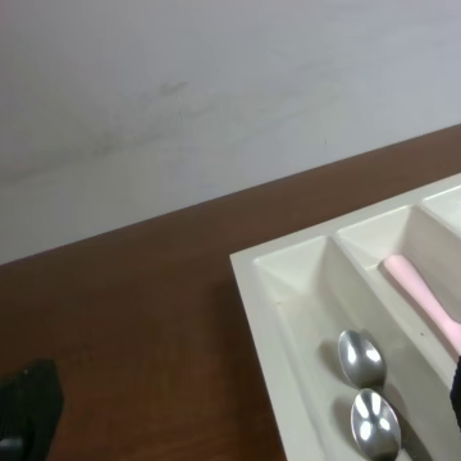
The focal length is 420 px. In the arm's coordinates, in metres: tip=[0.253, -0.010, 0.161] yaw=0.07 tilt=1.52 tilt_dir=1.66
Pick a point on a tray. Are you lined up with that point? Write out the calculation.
Tray: pixel (278, 277)
Spot straight below the gripper: below the image
Error right in the image ~ -0.022 m
Error up in the image ~ 0.236 m
Image right, in the arm's axes = (cos(yaw), sin(yaw)) = (cos(0.07), sin(0.07)) = (0.998, 0.070)
Image up, in the arm's axes = (-sin(yaw), cos(yaw)) = (-0.070, 0.998)
Move = error right * image right + error up * image up = -0.022 * (0.998, 0.070) + 0.236 * (-0.070, 0.998) = (-0.038, 0.234) m
New position = tip + move = (0.253, -0.010) + (-0.038, 0.234) = (0.215, 0.224) m
Length of the move = sqrt((-0.038)**2 + 0.234**2) = 0.237 m
Lined up (within 0.02 m)? 0.237 >= 0.02, so no
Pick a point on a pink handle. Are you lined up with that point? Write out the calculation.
Pink handle: pixel (427, 301)
Spot straight below the gripper: below the image
Error right in the image ~ 0.092 m
Error up in the image ~ 0.190 m
Image right, in the arm's axes = (cos(yaw), sin(yaw)) = (cos(0.07), sin(0.07)) = (0.998, 0.070)
Image up, in the arm's axes = (-sin(yaw), cos(yaw)) = (-0.070, 0.998)
Move = error right * image right + error up * image up = 0.092 * (0.998, 0.070) + 0.190 * (-0.070, 0.998) = (0.079, 0.196) m
New position = tip + move = (0.253, -0.010) + (0.079, 0.196) = (0.332, 0.186) m
Length of the move = sqrt(0.079**2 + 0.196**2) = 0.211 m
Lined up (within 0.02 m)? 0.211 >= 0.02, so no
